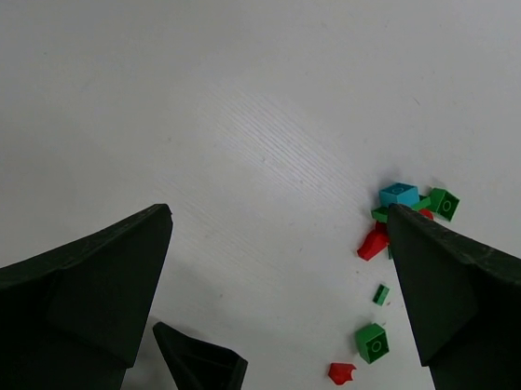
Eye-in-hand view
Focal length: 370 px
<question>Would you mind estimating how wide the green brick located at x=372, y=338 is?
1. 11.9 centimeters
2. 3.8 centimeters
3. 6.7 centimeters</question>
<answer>2</answer>
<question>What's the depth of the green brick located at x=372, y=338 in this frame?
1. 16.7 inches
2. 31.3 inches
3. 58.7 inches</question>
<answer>1</answer>
